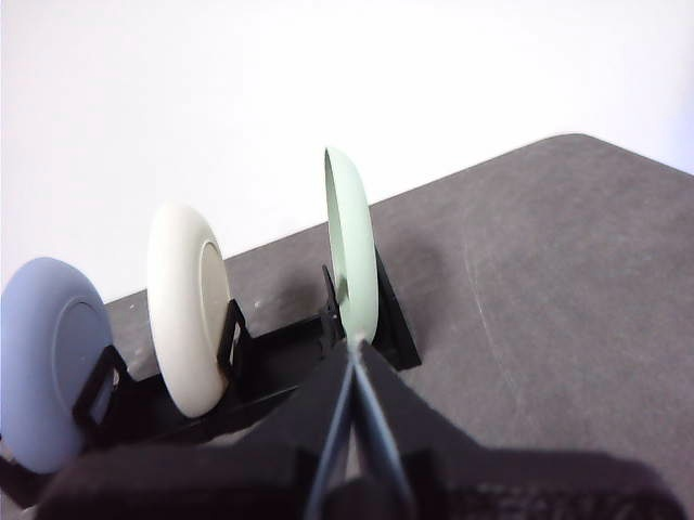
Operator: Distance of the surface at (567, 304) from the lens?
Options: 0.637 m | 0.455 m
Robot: 0.455 m
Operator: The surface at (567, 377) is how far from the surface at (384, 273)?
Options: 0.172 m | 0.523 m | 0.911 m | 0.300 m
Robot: 0.172 m
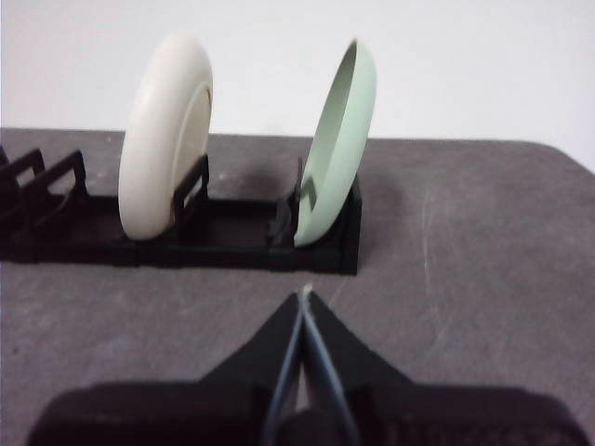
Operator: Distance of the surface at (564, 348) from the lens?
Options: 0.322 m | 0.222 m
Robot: 0.322 m
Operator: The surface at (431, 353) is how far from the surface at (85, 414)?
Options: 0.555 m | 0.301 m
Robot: 0.301 m
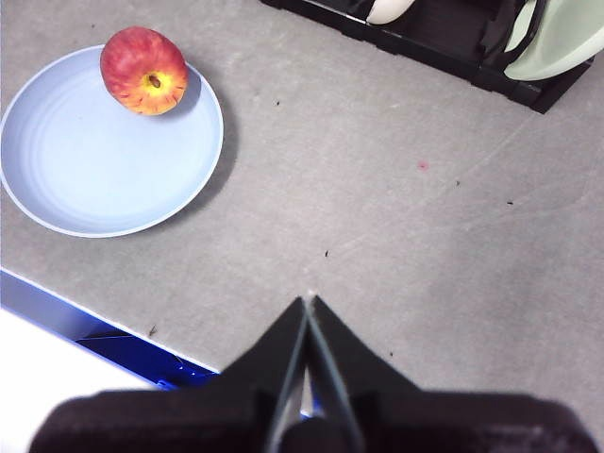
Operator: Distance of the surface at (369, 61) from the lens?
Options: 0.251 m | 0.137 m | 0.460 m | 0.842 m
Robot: 0.460 m
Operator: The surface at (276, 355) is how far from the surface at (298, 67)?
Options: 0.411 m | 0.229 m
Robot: 0.411 m
